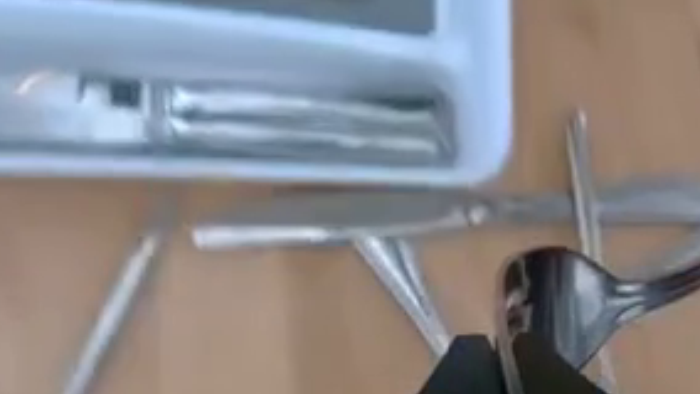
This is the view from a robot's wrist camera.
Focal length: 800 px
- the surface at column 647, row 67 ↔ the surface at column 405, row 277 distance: 14 cm
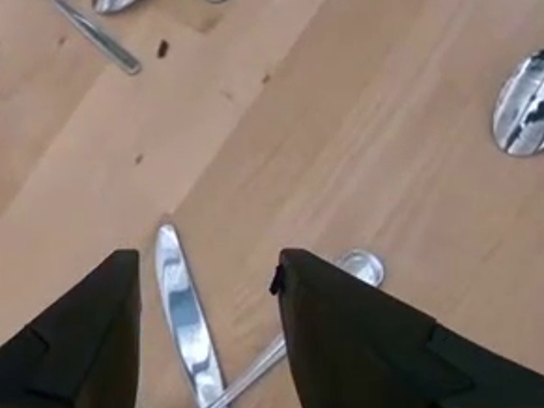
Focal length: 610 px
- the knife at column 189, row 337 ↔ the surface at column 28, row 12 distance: 24 cm
